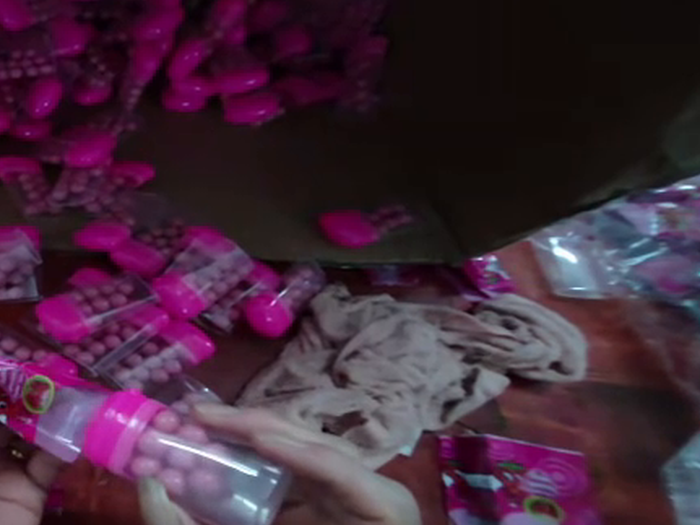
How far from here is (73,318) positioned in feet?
0.868

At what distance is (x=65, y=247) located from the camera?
32.0cm

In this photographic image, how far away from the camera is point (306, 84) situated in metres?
0.484

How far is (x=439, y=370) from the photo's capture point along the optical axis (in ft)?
1.221

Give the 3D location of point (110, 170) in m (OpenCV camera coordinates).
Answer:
(-0.144, -0.089, 0.350)

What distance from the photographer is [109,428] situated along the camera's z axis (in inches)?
7.24

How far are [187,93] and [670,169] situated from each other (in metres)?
0.274

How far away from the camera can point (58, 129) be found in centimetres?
36.0

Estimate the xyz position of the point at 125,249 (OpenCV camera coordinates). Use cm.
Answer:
(-12.2, -1.1, 32.2)

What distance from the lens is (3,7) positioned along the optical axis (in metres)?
0.320

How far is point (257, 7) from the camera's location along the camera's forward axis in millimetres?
463

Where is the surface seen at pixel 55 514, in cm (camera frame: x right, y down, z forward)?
(-12.5, 17.1, 23.2)

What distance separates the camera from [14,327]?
0.888 ft

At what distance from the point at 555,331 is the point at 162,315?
23.4cm
